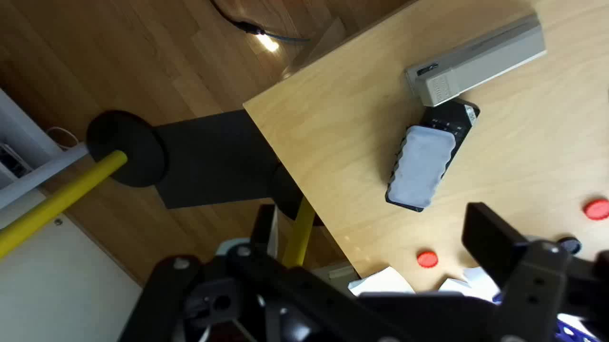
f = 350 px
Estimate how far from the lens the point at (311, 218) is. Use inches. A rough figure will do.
50 inches.

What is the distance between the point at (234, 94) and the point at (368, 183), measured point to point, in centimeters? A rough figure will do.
86 centimeters.

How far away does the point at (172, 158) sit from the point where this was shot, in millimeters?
1403 millimeters.

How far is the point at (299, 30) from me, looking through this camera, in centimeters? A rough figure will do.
110 centimeters.

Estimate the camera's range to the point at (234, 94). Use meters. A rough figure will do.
1.23 meters.

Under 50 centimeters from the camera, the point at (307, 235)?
No.

